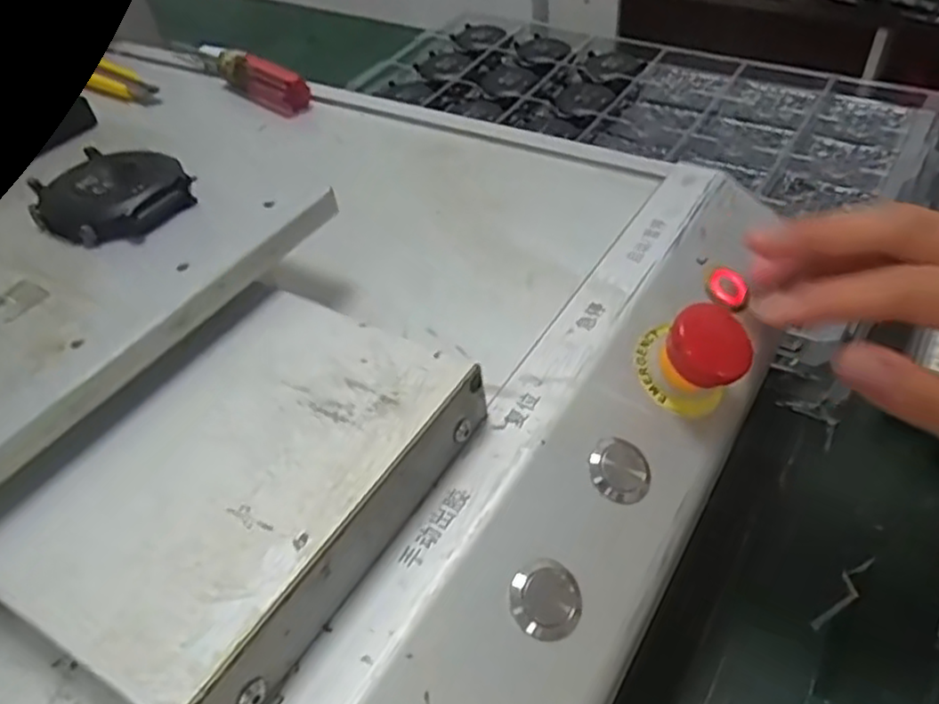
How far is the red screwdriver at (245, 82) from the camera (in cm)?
40.3
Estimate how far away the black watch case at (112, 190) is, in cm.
24.6
